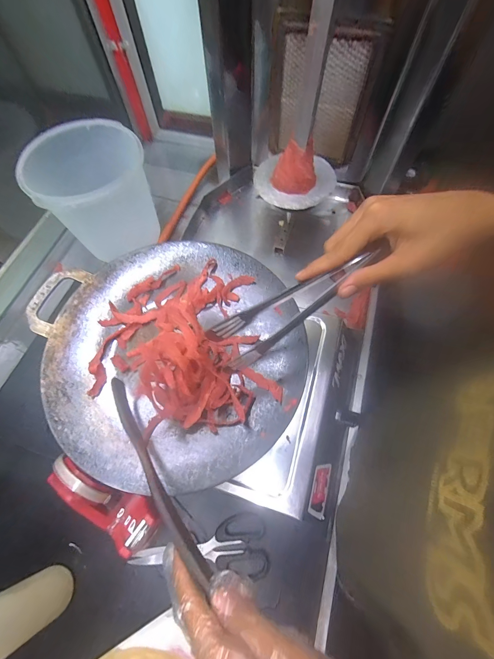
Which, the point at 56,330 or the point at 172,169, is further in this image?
the point at 172,169

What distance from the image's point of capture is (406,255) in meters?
0.259

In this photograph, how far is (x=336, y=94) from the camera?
1.503ft

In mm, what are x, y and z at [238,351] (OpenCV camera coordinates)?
(-12, 31, 389)

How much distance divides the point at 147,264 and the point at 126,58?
0.596 m

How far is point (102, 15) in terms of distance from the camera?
23.51 inches

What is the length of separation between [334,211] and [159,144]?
57.6 centimetres

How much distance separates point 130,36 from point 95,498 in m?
0.904

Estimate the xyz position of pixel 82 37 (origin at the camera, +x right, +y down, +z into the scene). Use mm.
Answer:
(-383, -679, 658)

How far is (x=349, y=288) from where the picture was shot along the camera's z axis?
0.288 m

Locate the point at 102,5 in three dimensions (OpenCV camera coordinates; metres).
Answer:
(-0.297, -0.663, 0.579)

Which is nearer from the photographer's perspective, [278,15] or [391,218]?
[391,218]

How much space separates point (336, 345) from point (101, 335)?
34.5cm

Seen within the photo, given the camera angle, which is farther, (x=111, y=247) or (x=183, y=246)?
(x=111, y=247)

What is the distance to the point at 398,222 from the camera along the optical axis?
0.244 meters

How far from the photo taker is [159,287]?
16.79 inches

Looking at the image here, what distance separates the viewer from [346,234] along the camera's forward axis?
0.917 feet

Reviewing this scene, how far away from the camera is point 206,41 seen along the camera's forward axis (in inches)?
17.24

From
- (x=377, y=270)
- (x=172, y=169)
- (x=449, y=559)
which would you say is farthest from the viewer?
(x=172, y=169)

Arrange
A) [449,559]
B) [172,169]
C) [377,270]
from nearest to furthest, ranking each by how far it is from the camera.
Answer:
[449,559]
[377,270]
[172,169]

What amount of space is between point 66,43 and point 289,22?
2.020 ft

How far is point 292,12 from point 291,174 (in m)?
0.214

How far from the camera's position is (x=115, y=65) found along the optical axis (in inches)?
26.53
